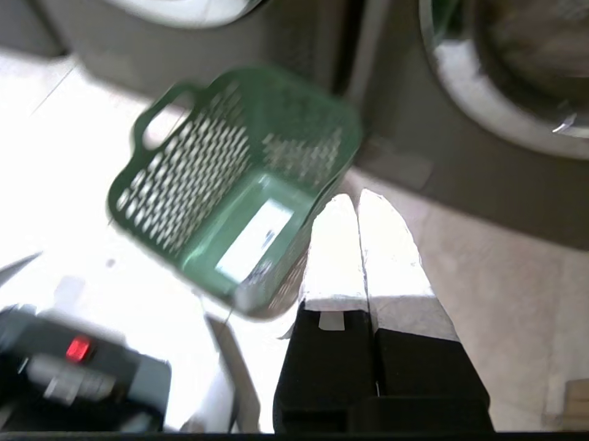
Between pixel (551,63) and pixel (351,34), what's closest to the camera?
pixel (551,63)
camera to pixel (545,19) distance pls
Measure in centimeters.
49.9
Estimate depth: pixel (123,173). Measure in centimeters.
62.3
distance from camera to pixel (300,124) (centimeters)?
79.8
